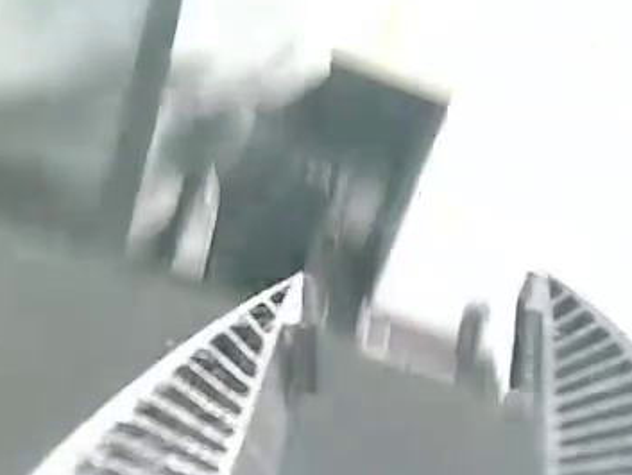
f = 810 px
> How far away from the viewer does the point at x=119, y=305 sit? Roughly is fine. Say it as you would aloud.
Fifty-four centimetres
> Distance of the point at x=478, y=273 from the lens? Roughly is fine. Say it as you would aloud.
One hundred sixty-three centimetres
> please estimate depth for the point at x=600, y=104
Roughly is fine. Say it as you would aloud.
One hundred fifty centimetres
